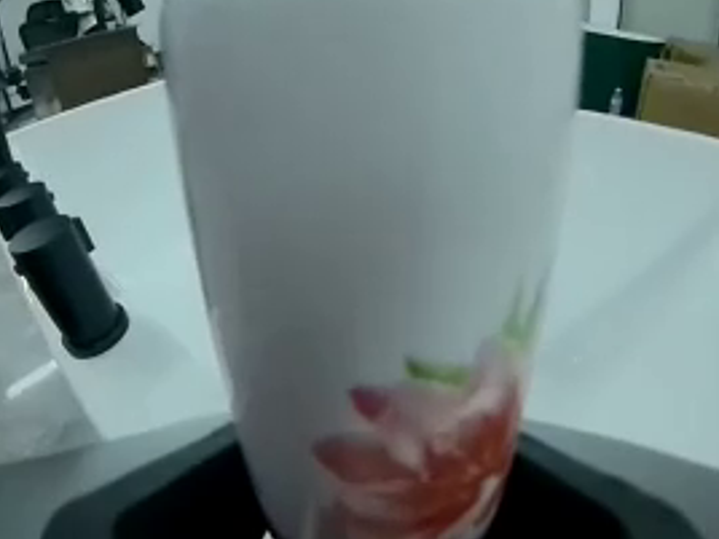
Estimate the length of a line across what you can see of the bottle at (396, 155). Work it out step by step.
Physical size ≈ 6.6 cm
Endpoints: (186, 188), (571, 129)
Size in the image = √((571 - 186)² + (188 - 129)²) = 389 px
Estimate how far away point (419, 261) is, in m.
0.060
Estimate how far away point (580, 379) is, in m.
0.678
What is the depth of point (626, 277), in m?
0.666
